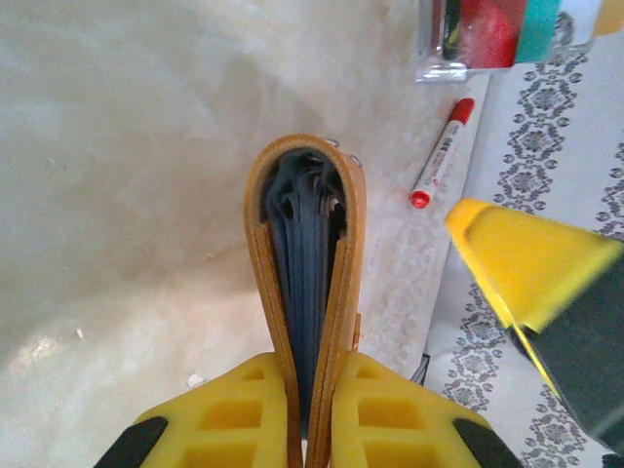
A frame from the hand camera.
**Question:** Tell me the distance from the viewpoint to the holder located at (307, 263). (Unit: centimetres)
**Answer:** 7.4 cm

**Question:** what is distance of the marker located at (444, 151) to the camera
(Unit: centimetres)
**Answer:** 33.3 cm

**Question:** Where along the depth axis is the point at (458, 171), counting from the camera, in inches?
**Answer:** 18.7 in

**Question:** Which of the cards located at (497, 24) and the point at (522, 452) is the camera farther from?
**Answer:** the point at (522, 452)

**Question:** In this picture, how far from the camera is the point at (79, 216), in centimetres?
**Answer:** 8.7 cm

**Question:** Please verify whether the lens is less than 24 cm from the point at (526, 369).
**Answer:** no

